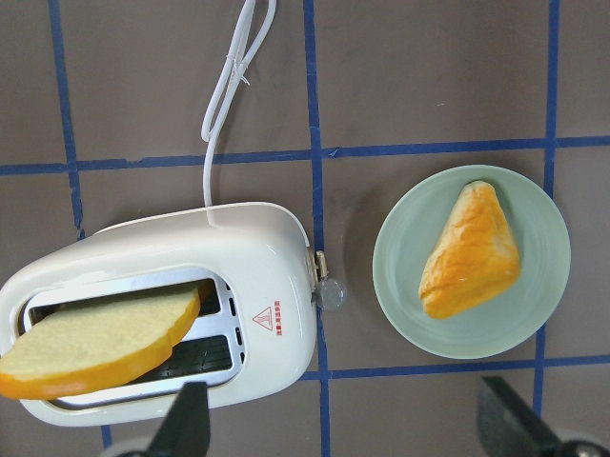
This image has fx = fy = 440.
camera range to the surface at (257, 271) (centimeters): 29.8
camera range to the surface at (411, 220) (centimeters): 44.8
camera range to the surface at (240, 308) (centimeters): 30.1
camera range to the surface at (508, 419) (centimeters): 12.2
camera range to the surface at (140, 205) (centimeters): 44.9
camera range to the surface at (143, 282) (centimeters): 29.9
